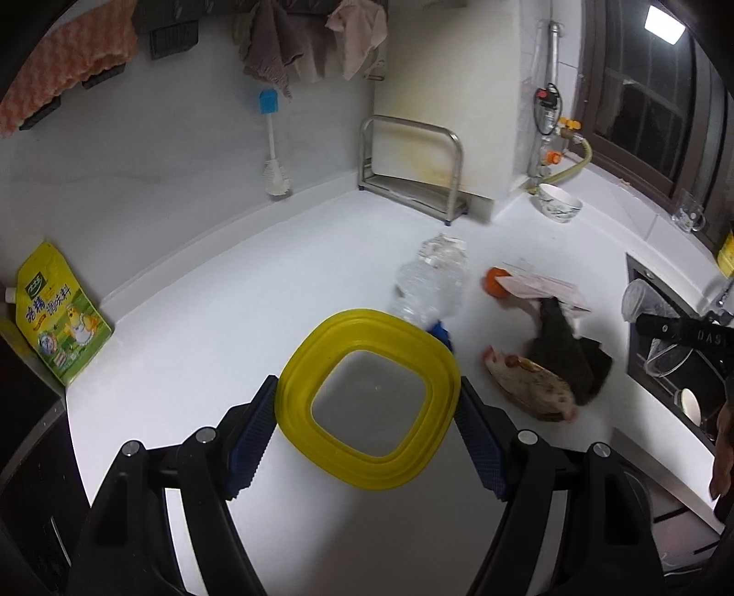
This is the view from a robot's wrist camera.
Given pixel (213, 223) and the yellow square plastic lid seen at (369, 403), return the one closer to the camera.
The yellow square plastic lid seen at (369, 403)
So is pixel (585, 301) further from the camera than 20 centimeters, would you say?
Yes
Give the 3D distance separating pixel (213, 223) and pixel (239, 300). Give it in centimetres. Roughly is fine.
15 centimeters
What is the distance between the camera and pixel (539, 129) in centimetres? Roughly is fine.
45 centimeters
camera to pixel (402, 144) distance pls
Give it in centimetres. Roughly is fine.
44 centimeters
From where this photo was taken, how far away is pixel (275, 348) in centimetres? Roughly is fine.
29 centimeters
Taking depth into account, what's the distance between pixel (457, 126) and the yellow square plastic lid seen at (369, 403) in centimetres? Roughly is fine.
41 centimeters
Need depth of pixel (239, 300) from the camera. Give it in centimetres. Roughly is fine.
33 centimeters
